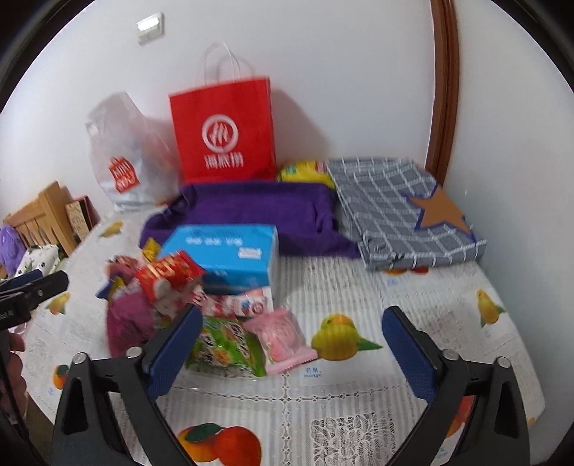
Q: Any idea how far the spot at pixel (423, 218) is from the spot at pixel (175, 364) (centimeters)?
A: 43.7cm
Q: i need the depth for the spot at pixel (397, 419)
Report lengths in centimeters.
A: 14.1cm
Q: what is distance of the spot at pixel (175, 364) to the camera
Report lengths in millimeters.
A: 74mm
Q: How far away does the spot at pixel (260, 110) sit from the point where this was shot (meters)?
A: 0.390m
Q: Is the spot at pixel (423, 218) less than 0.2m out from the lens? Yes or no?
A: No
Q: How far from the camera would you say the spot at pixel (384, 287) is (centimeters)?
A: 27.7cm
